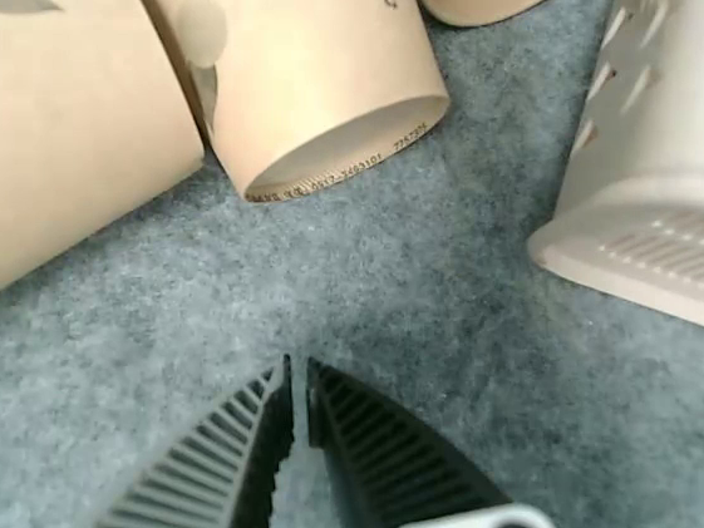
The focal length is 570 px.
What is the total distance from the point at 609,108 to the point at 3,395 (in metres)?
0.18

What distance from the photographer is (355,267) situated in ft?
0.56

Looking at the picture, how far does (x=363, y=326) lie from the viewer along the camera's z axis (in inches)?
6.65

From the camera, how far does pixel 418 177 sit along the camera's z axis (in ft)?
0.58

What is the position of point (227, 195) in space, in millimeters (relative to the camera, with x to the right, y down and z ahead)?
(-38, -21, 174)

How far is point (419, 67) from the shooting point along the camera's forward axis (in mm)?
141

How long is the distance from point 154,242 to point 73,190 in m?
0.04

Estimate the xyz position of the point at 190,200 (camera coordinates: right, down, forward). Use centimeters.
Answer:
(-4.9, -1.9, 17.2)

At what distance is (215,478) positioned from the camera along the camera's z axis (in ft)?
0.30

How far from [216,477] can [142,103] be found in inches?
3.38

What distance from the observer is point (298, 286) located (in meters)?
0.17

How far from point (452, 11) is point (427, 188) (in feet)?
0.18

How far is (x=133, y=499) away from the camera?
88mm

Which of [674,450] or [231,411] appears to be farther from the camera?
[674,450]

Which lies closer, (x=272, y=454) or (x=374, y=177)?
(x=272, y=454)

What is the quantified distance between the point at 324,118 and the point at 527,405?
102 mm

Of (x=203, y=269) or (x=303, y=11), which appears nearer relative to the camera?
(x=303, y=11)

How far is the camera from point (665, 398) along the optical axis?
169mm

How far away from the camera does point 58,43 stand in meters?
0.12

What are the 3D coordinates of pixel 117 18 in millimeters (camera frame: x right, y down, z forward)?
(-51, -53, 124)

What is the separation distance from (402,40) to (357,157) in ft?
0.13
